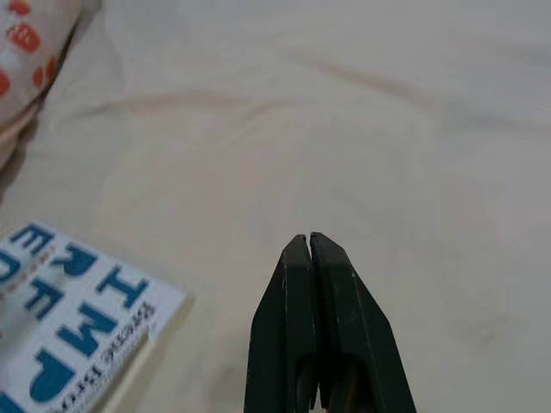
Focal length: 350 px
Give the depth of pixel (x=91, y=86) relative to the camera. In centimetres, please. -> Around 47.5 centimetres.
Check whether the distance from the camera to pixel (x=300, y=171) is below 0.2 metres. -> No.
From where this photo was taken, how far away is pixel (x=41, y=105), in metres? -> 0.468 metres from the camera.
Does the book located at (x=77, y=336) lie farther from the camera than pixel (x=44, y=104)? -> No.
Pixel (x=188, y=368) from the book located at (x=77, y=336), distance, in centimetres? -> About 8.4 centimetres, straight-line.
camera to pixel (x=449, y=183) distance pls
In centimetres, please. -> Its depth is about 25.8 centimetres.
